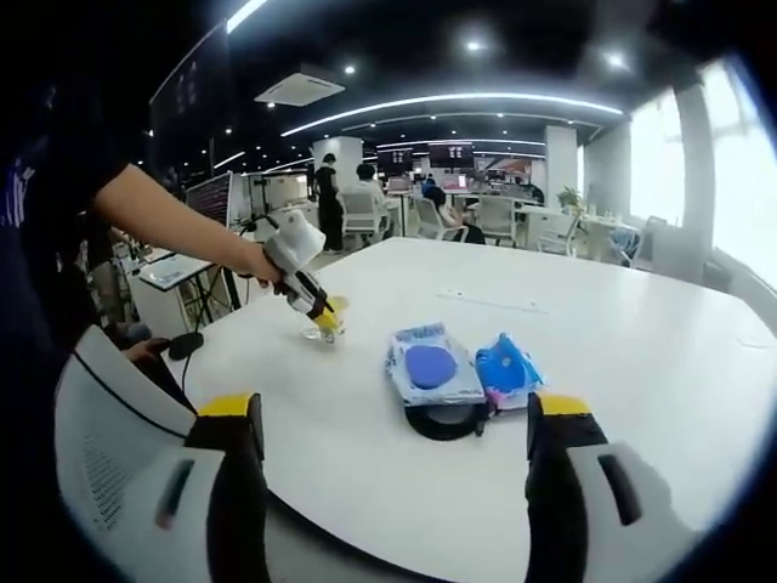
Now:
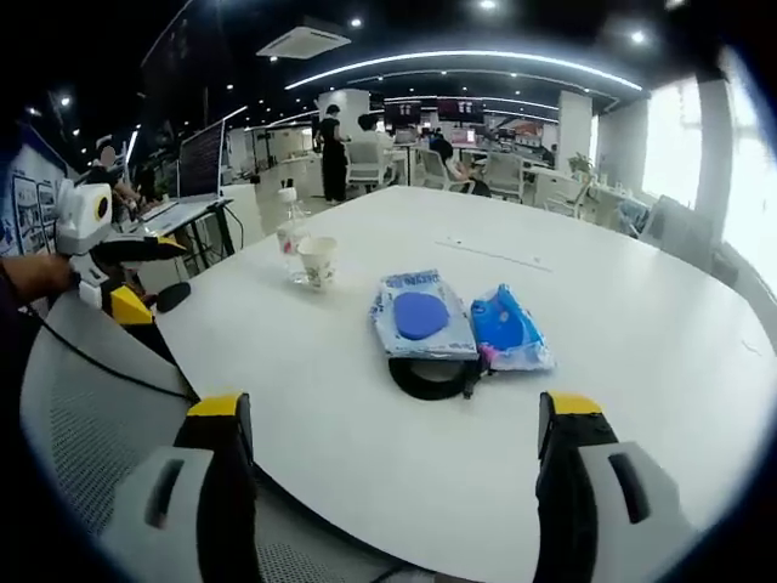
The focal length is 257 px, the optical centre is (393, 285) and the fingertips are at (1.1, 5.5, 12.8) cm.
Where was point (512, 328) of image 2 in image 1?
[515, 371]
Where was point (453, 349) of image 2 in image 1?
[463, 395]
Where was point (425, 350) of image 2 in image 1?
[439, 397]
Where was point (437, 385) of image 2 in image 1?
[451, 427]
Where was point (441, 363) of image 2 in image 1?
[454, 408]
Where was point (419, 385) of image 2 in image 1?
[435, 428]
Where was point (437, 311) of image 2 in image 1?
[446, 362]
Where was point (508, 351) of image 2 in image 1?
[512, 392]
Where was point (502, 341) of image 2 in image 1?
[506, 384]
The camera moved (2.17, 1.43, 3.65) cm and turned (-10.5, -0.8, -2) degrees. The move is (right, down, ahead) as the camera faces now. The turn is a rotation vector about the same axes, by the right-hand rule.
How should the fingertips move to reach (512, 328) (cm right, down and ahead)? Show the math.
Match in image 1: (515, 371)
Lens distortion: too large to triangulate
Depth by eye ≈ 30.8 cm
Right of the camera ≈ 15.7 cm
Down from the camera ≈ 5.6 cm
From the fingertips = (right, down, depth) - fingertips = (15.7, 5.6, 30.8) - (1.1, 5.5, 12.8) = (14.6, 0.1, 18.0) cm
Between the fingers? no
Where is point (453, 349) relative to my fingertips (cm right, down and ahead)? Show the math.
Match in image 1: (463, 395)
Lens distortion: small
Without the rotation = (463, 395) rotated by (10.5, 0.8, 2) degrees = (460, 345)
Shift in x = 460 - 453 = 7 px, too small to triangulate
Depth by eye ≈ 27.4 cm
Right of the camera ≈ 6.7 cm
Down from the camera ≈ 7.1 cm
From the fingertips = (right, down, depth) - fingertips = (6.7, 7.1, 27.4) - (1.1, 5.5, 12.8) = (5.6, 1.6, 14.6) cm
Between the fingers? no
